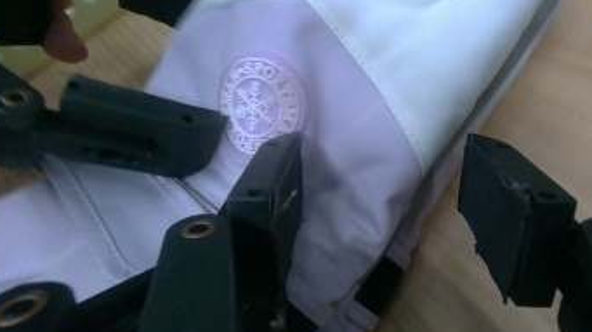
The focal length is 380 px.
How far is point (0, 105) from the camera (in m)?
0.087
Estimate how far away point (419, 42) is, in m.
0.093
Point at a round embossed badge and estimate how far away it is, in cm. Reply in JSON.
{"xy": [263, 94], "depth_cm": 9.4}
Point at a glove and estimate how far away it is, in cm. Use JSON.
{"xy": [355, 40], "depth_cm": 9.5}
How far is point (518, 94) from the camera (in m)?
0.158
